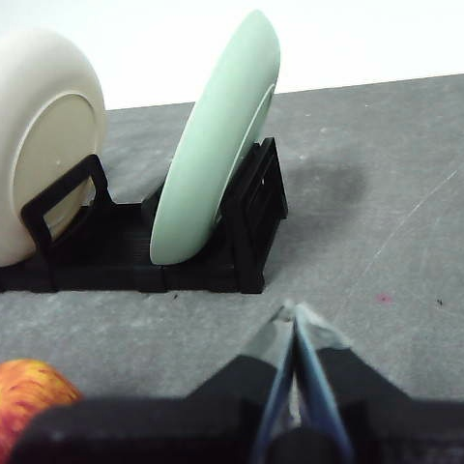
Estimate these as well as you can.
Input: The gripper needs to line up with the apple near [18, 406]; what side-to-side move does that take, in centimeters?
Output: 12.1 cm left
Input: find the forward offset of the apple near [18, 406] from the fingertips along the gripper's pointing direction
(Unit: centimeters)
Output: 3.5 cm
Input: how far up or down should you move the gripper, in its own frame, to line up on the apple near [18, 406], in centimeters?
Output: 6.9 cm down
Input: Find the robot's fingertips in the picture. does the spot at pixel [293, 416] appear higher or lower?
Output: lower
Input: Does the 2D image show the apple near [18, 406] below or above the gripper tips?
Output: below
